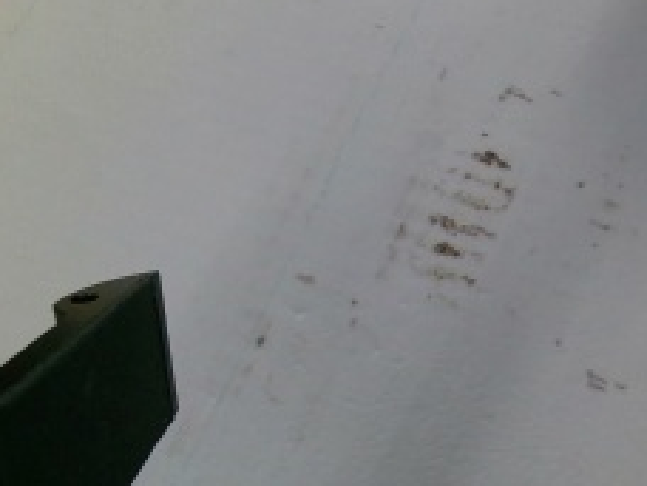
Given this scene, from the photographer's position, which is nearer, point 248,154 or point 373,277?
point 373,277

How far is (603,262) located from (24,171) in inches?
10.29

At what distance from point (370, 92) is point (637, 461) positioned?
19.3 centimetres

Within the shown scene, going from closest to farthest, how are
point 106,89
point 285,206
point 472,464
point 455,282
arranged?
point 472,464
point 455,282
point 285,206
point 106,89

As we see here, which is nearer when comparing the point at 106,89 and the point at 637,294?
the point at 637,294

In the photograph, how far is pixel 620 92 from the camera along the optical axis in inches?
10.33

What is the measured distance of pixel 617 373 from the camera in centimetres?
22.8

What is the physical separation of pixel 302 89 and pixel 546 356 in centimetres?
16.1

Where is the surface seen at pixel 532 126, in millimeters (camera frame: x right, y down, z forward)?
(92, -51, 265)

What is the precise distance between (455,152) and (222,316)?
12.2 centimetres

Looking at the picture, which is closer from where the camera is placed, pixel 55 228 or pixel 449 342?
pixel 449 342

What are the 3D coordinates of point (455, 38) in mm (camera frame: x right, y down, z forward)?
(62, -95, 285)

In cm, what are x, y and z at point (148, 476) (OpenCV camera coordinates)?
(-6.8, 9.3, 25.0)

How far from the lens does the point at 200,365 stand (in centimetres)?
26.1

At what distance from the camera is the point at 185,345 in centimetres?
26.5

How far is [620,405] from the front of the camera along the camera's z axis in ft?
0.735

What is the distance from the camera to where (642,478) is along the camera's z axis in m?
0.215

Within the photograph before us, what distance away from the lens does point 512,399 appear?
9.17 inches

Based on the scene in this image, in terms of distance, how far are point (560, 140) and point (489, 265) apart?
6.5 cm

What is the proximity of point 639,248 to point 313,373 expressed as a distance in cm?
14.4

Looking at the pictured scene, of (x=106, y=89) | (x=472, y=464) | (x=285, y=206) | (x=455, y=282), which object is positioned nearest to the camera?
(x=472, y=464)

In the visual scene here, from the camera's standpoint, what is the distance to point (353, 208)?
26.9 cm

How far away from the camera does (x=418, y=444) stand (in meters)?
0.235
